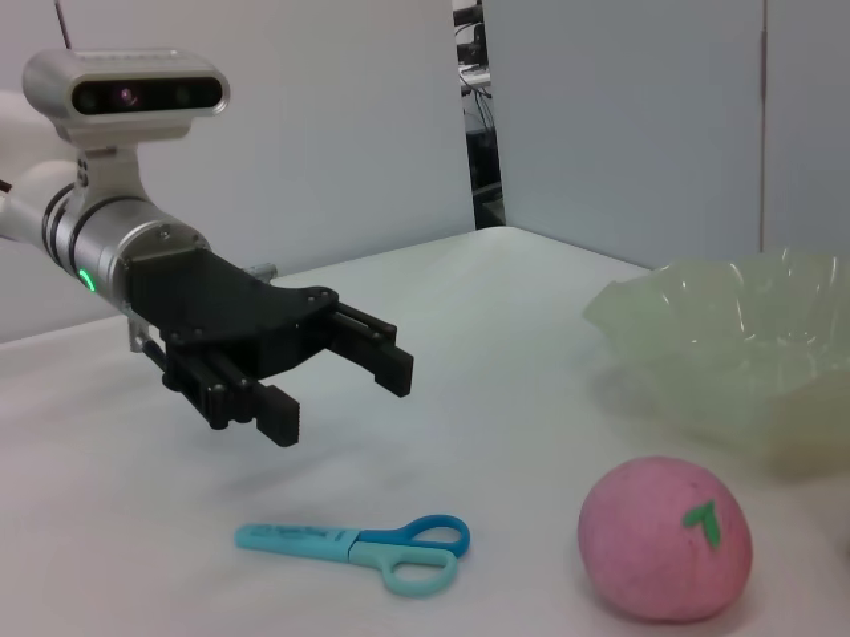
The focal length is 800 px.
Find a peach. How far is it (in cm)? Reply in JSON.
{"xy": [664, 538], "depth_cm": 30.1}
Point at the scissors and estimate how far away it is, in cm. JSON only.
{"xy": [360, 544], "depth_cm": 38.5}
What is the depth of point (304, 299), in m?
0.39
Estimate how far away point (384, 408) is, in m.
0.54
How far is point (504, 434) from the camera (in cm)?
48.3
